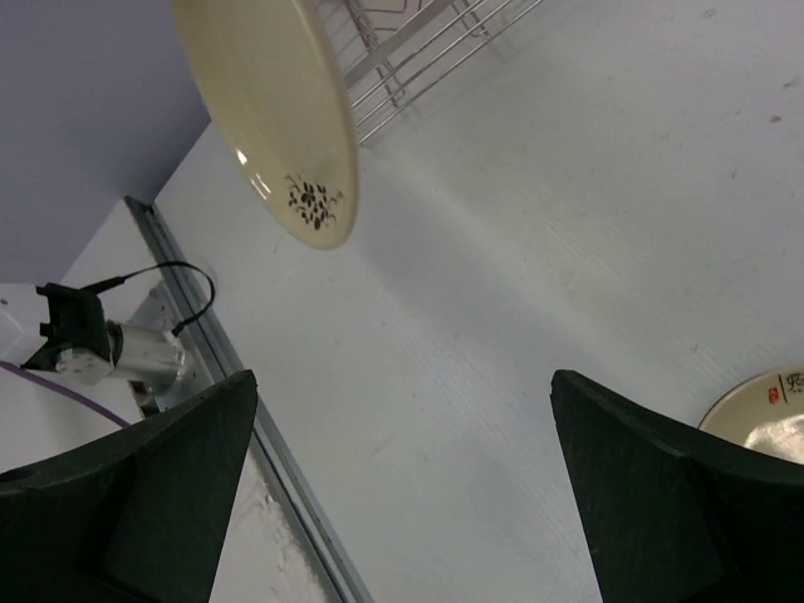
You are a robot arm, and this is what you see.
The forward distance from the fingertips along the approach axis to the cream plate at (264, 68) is 16.3 centimetres.
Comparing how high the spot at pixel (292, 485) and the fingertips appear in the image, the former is lower.
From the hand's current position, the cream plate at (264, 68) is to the left.
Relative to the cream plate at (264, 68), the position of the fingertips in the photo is lower.
